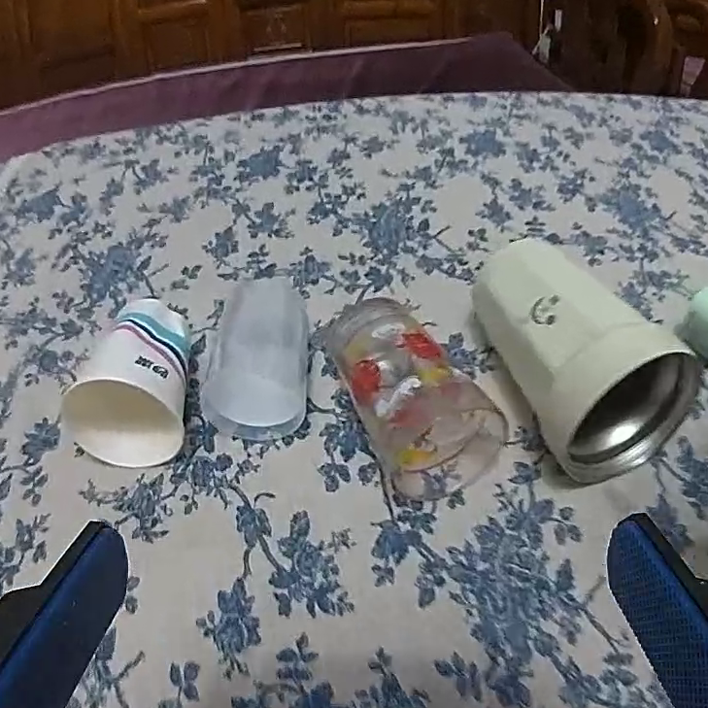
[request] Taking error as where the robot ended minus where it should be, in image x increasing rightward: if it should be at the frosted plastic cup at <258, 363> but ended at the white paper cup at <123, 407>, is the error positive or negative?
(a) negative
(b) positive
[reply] (a) negative
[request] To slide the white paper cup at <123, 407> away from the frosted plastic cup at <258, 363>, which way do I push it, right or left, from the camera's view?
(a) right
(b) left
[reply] (b) left
